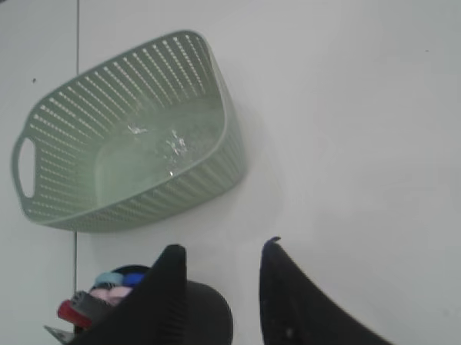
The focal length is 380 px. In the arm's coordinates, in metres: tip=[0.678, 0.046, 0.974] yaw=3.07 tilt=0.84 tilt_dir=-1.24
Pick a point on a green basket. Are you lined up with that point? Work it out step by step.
Green basket: pixel (46, 122)
Where the gripper would land if it went straight down: (326, 306)
Error right in the picture: about -0.263 m
Error up in the picture: about 0.187 m
Picture right, in the arm's axes = (cos(yaw), sin(yaw)) = (cos(3.07), sin(3.07)) = (-0.997, 0.072)
Picture up, in the arm's axes = (-sin(yaw), cos(yaw)) = (-0.072, -0.997)
Move = error right * picture right + error up * picture up = -0.263 * (-0.997, 0.072) + 0.187 * (-0.072, -0.997) = (0.249, -0.205) m
Target = tip + move = (0.678, 0.046) + (0.249, -0.205) = (0.927, -0.159) m
Length of the move = sqrt(0.249^2 + (-0.205)^2) = 0.323 m
Lined up (within 0.02 m)? 0.323 >= 0.02, so no
